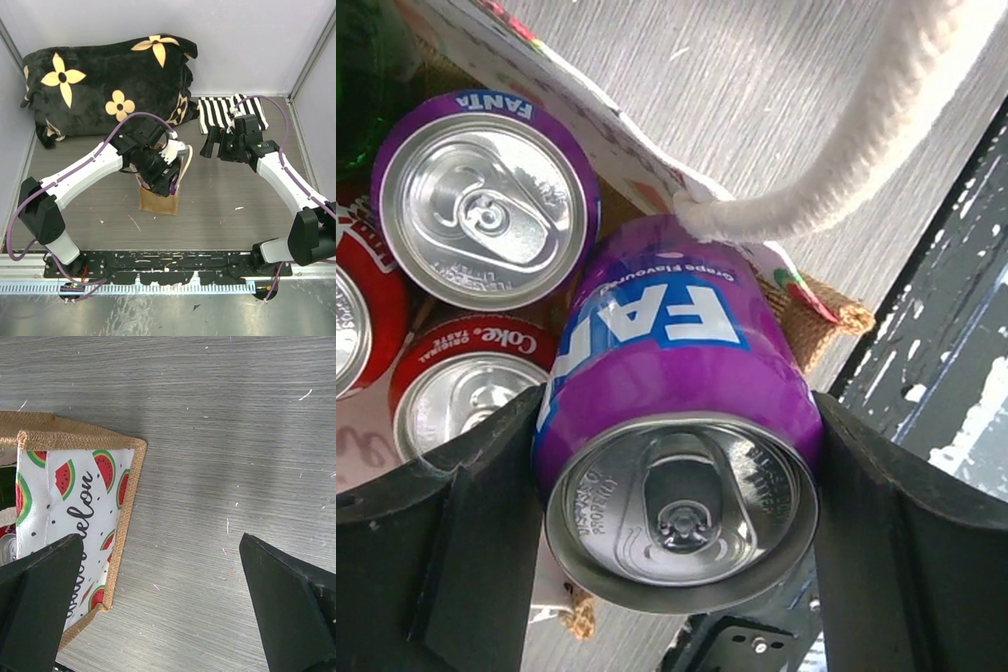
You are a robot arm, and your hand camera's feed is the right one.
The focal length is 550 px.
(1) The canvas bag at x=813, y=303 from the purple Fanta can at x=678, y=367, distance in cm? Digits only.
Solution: 6.0
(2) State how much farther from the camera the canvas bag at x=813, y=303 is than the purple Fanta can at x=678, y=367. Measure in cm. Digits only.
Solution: 4.5
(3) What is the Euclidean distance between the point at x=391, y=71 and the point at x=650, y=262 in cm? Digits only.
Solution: 10.2
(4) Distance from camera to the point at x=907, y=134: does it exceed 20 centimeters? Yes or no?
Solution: no
